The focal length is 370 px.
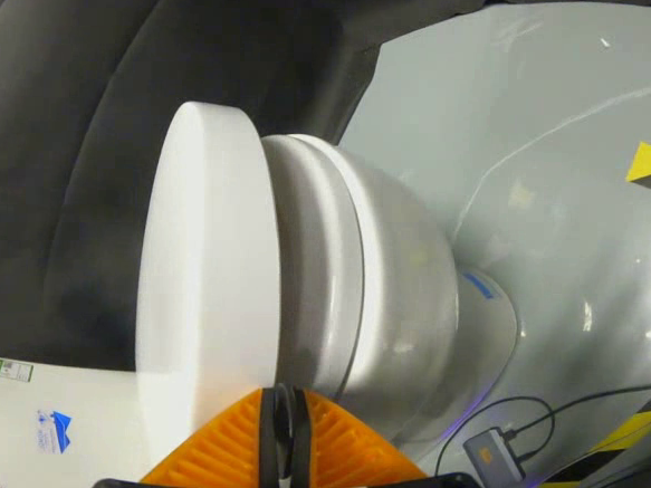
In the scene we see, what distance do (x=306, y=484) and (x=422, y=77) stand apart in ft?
2.429

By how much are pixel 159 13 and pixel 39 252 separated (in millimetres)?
665

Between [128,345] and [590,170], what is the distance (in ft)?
3.480

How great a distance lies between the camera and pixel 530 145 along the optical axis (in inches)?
16.41

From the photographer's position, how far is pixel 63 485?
0.781 feet

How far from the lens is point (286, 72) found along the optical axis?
78.0 cm

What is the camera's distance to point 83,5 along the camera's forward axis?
0.464 metres

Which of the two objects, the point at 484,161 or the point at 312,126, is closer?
the point at 484,161

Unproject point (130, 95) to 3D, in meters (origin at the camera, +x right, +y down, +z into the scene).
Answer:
(-0.394, -0.357, 0.620)

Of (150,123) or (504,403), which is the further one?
(150,123)

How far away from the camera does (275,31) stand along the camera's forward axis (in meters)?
0.717

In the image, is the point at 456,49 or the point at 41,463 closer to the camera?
the point at 41,463

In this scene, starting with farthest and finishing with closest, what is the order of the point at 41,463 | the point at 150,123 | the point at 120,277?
the point at 120,277, the point at 150,123, the point at 41,463

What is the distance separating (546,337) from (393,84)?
2.075 feet

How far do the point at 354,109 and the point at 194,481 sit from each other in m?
0.889

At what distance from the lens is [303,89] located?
82.3cm

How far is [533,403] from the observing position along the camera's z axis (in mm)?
335

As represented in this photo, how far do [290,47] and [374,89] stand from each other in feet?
0.766

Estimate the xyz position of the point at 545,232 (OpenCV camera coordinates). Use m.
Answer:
(0.263, -0.015, 0.381)

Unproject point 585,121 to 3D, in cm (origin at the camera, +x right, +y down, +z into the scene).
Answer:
(32.6, -17.1, 34.3)

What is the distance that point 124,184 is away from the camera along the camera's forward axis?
0.696 m

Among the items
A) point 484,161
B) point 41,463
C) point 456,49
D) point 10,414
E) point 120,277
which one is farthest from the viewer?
point 120,277

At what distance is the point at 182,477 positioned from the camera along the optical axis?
0.074 meters
